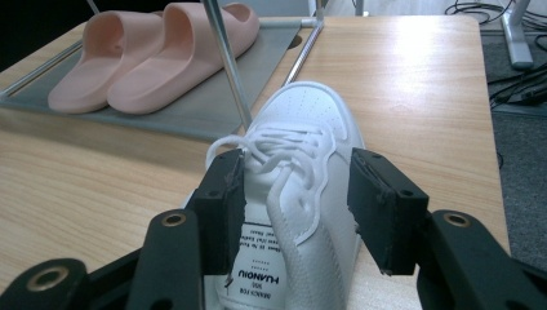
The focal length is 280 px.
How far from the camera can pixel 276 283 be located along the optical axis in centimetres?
14.2

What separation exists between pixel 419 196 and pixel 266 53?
36.8 centimetres

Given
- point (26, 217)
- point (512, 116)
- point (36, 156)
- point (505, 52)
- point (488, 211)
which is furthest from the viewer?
point (505, 52)

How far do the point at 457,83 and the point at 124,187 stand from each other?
0.364m

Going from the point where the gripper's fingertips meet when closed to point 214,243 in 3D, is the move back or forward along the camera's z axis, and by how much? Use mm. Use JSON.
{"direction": "back", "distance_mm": 38}

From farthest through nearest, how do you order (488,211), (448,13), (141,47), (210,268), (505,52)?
(448,13)
(505,52)
(141,47)
(488,211)
(210,268)

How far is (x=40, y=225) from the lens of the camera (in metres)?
0.270

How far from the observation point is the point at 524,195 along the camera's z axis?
2.740 feet

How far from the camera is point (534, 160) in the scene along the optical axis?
2.962ft

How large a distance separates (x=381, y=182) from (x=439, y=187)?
0.174 metres

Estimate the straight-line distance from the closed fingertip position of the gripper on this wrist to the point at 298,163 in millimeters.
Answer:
38

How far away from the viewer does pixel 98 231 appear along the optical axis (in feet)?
0.831

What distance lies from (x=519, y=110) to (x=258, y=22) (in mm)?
1128

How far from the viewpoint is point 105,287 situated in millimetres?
60

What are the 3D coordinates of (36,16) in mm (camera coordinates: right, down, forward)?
(-889, -520, 1051)

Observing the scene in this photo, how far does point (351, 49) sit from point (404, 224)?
1.138 ft

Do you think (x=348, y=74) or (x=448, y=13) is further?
(x=448, y=13)

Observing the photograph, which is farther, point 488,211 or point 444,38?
point 444,38

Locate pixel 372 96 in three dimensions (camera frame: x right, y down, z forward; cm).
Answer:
(10.9, -6.4, 30.7)

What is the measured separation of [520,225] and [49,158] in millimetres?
1081

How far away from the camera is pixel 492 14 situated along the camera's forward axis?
1.489 m

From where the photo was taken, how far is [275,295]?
0.141 metres

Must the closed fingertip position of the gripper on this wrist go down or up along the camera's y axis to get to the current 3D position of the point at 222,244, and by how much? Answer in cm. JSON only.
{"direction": "down", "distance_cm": 1.8}

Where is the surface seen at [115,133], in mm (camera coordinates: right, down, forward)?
(-195, -25, 346)

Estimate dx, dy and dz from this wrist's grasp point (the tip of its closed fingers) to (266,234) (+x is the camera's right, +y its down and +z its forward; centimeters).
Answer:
(-1.2, 3.6, 3.7)

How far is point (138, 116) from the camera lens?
1.146 ft
